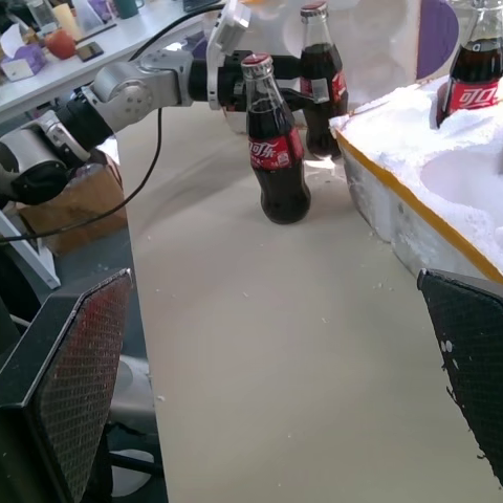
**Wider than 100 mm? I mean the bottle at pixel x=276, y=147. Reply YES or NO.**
NO.

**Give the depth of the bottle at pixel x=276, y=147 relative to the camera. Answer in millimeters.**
Around 399 mm.

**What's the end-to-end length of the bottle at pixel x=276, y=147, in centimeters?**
It's 17.5 cm long.

